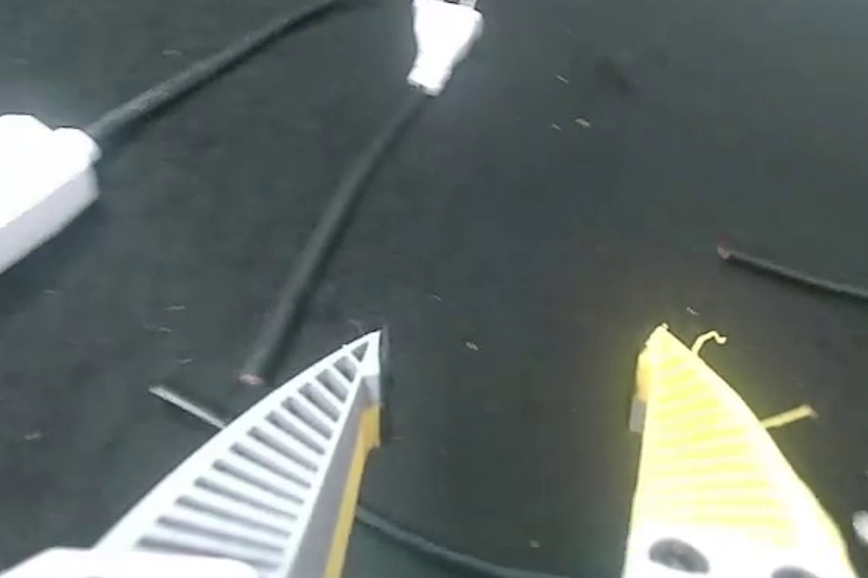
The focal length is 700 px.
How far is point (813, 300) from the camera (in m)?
0.254
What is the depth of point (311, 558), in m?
0.081
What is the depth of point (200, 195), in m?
0.221
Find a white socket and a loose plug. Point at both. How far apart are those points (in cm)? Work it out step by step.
White socket: at (19, 188), depth ≈ 19.4 cm
Loose plug: at (443, 29), depth ≈ 28.7 cm
Gap in the image plane ≈ 13.5 cm
Depth gap = 28.7 - 19.4 = 9.3 cm
Distance = √(gap in the image plane² + depth gap²) = √(13.5² + 9.3²) = 16.4 cm
